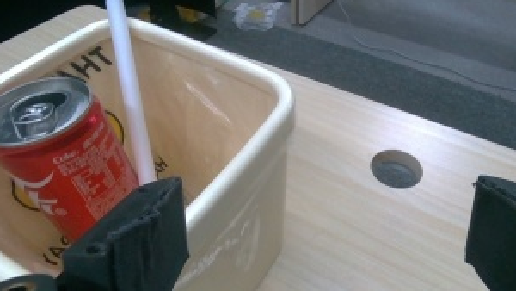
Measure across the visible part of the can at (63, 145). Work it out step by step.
Physical size ~ 5.5 cm
Endpoints: (17, 184), (104, 111)
Size in pixels = sqrt((104 - 17)**2 + (184 - 111)**2) = 114 px
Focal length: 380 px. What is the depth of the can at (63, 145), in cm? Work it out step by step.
Depth = focal length * physical size / size in pixels = 380 * 5.5 / 114 = 18.3 cm
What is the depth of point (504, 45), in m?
1.68
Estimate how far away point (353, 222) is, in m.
0.32
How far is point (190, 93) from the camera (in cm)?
26.3
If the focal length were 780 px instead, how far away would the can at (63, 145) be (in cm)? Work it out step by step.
Depth = focal length * physical size / size in pixels = 780 * 5.5 / 114 = 37.6 cm
